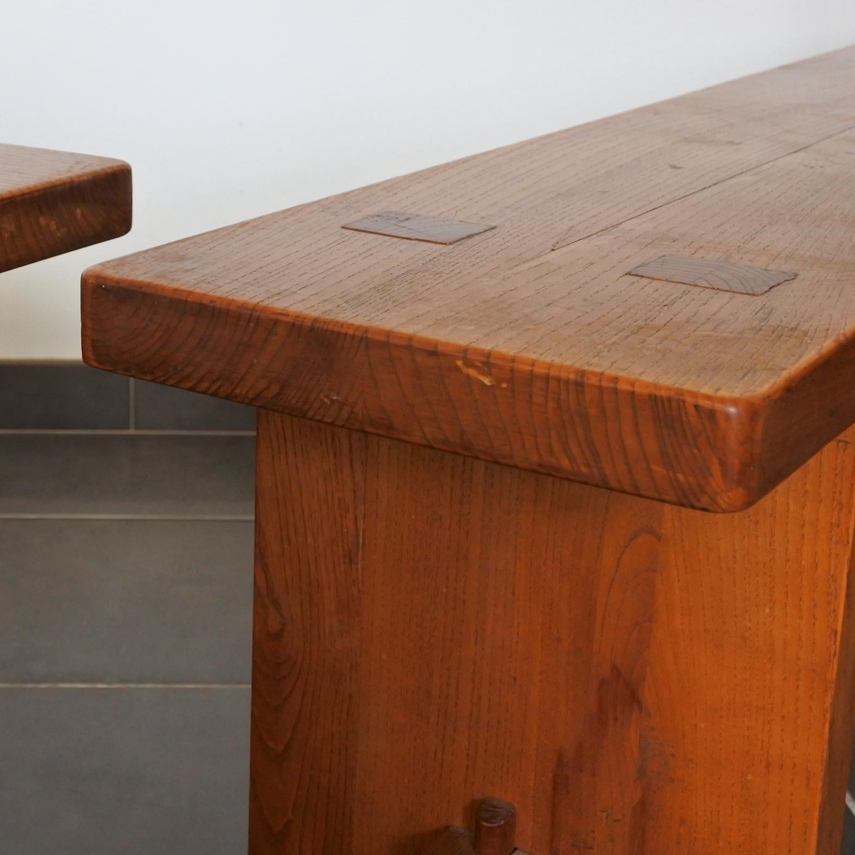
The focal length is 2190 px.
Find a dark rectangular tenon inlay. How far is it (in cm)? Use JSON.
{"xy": [712, 274], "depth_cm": 84.8}
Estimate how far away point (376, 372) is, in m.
0.797
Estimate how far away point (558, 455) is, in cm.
77.3
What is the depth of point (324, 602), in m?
0.903
